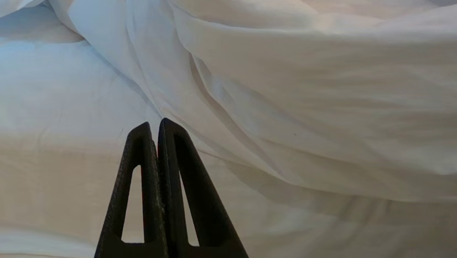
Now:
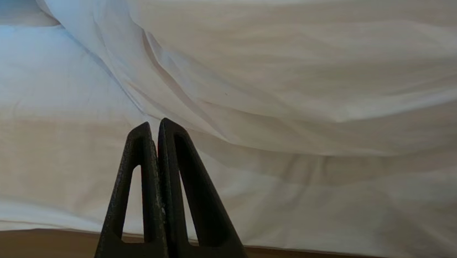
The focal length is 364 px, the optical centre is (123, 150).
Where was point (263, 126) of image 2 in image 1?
[333, 169]
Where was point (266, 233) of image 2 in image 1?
out of view
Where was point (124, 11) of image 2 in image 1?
[169, 34]
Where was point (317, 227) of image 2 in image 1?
out of view
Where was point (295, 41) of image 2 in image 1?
[405, 85]
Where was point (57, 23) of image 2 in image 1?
[81, 38]
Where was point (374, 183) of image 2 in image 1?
[445, 224]
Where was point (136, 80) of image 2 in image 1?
[180, 110]
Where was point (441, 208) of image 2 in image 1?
out of view
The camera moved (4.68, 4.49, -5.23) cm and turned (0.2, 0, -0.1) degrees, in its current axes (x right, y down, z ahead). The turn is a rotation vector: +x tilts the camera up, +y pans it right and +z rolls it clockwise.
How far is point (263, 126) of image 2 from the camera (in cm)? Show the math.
In image 1: (333, 169)
Lens distortion: small
With the camera's turn undone = (333, 169) rotated by (-0.2, 0, 0.1) degrees = (333, 171)
Parallax in x = 333 - 263 = 70 px
Pixels from centre = 333 - 123 = 210 px
Depth = (focal length * move right - pixels from centre * move ahead) / parallax = (364 * 4.68 - 210 * (-5.23)) / 70 = (1703.52 - (-1098.3)) / 70 = 2801.82 / 70 = 40.0 cm
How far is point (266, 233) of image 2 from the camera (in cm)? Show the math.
In image 1: out of view, so can't triangulate
Depth ≈ 56.5 cm
